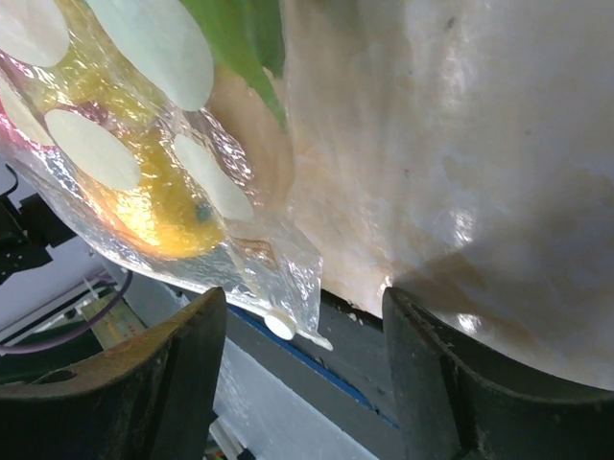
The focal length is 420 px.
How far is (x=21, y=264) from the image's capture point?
1.452ft

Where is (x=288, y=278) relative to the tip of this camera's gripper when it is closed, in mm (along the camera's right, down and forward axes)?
(-6, -3, 7)

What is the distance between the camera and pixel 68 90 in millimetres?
109

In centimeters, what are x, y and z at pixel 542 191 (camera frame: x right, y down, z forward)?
(4.9, -0.8, 8.4)

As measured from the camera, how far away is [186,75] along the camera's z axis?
0.268 feet

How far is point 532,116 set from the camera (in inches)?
3.06

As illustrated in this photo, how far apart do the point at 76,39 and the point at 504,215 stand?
105 mm

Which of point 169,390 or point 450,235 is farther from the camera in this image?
point 450,235

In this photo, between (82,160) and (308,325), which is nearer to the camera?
(82,160)

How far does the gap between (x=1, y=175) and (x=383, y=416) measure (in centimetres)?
64.0

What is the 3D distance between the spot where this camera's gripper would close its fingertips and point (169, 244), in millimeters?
54

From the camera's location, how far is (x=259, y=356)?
31.2cm

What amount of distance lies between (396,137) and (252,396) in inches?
15.27

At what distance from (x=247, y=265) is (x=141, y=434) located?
0.093m

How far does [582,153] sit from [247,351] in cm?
29.7

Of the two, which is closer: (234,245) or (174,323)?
(174,323)

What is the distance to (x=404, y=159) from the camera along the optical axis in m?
0.108

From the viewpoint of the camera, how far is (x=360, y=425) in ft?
0.767

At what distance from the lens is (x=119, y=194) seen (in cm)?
13.9

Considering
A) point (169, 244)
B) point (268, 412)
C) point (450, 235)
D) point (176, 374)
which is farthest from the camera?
point (268, 412)

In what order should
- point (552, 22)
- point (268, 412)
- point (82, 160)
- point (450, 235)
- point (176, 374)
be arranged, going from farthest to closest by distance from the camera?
point (268, 412), point (82, 160), point (450, 235), point (176, 374), point (552, 22)

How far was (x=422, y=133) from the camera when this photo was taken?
0.325ft

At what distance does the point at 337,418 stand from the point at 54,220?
378 mm

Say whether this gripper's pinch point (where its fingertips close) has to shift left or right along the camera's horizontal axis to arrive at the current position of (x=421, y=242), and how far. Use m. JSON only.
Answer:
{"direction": "right", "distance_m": 0.034}

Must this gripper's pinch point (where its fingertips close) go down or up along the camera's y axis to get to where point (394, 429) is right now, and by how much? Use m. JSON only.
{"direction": "down", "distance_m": 0.078}

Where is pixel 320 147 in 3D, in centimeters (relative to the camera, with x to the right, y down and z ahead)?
(0.4, -2.6, 13.0)

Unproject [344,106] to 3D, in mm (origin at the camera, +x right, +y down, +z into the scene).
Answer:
(10, -34, 113)
